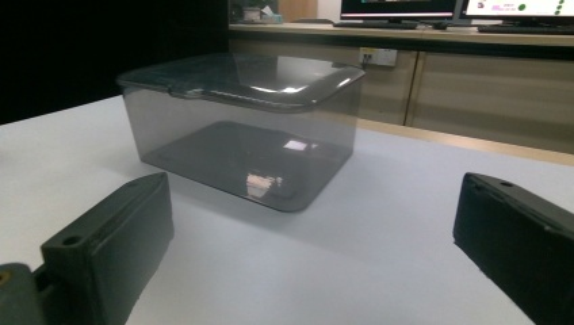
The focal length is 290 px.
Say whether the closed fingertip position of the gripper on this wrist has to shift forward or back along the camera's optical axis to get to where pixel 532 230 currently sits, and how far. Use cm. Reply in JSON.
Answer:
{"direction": "back", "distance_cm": 4.7}

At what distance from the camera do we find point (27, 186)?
30.8 cm

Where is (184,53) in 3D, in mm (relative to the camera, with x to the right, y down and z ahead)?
(-516, -559, 1495)

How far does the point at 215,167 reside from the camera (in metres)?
0.29

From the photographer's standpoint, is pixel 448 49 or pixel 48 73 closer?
pixel 448 49

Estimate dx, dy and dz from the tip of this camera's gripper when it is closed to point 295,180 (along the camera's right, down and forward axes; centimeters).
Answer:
(0.0, 0.7, 14.1)

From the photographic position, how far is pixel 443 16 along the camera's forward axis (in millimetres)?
1489

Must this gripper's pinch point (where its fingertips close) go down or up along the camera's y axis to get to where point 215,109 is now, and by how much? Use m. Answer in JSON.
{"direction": "up", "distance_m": 0.055}

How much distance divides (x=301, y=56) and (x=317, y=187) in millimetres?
1429

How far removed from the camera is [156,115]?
0.981 ft

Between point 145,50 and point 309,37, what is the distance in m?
0.87

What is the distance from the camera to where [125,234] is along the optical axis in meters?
0.07

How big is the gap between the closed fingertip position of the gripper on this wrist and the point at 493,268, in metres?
0.06

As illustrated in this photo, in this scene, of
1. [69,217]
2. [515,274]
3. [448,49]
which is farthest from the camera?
[448,49]

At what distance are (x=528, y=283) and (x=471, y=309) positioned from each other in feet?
0.48

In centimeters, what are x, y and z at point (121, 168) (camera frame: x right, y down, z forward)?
(-19.2, 0.7, 34.0)

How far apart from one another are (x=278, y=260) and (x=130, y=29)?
1.59 m

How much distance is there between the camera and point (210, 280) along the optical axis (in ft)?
0.67

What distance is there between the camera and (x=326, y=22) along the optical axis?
1.95 m

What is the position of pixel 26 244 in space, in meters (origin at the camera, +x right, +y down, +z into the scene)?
(-0.207, 0.065, 0.233)

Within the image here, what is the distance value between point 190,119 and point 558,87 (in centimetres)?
149.5

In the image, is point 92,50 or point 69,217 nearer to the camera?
point 69,217

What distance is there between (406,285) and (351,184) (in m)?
0.13

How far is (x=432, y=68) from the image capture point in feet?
4.39

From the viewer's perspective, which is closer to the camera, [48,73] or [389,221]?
[389,221]

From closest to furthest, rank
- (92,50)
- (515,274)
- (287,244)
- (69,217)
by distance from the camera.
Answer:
1. (515,274)
2. (287,244)
3. (69,217)
4. (92,50)

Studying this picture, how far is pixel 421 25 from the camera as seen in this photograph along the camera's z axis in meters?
1.50
